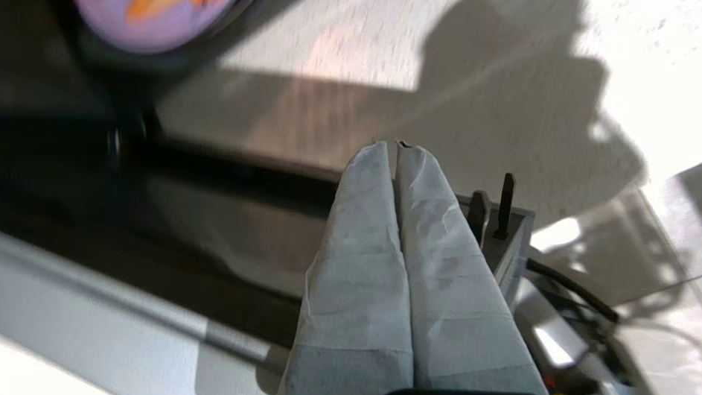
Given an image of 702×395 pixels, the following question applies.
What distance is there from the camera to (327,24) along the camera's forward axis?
1.255 feet

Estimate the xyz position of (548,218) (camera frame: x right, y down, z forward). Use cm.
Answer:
(13.8, 1.5, 34.0)

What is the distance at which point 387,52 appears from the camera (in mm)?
368

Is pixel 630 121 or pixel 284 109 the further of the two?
pixel 284 109

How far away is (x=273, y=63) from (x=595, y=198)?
0.884ft

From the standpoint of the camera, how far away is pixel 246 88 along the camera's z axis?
419 mm

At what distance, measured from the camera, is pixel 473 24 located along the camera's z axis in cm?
34.3

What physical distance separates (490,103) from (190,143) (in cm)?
27.4

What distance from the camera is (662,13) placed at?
300 mm

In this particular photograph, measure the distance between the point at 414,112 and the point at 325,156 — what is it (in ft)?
0.269

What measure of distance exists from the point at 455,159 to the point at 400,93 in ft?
0.214

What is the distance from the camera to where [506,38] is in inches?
13.22

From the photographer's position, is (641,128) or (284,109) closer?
(641,128)

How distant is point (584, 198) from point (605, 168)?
0.024 m

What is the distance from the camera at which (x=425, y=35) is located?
35.6 cm

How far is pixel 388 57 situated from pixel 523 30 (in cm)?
9.9

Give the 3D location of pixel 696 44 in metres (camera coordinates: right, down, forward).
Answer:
(0.213, -0.094, 0.295)

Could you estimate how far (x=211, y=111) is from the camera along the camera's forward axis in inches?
17.19

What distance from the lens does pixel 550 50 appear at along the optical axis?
0.326 m

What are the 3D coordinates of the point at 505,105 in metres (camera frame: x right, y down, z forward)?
(0.108, -0.065, 0.341)
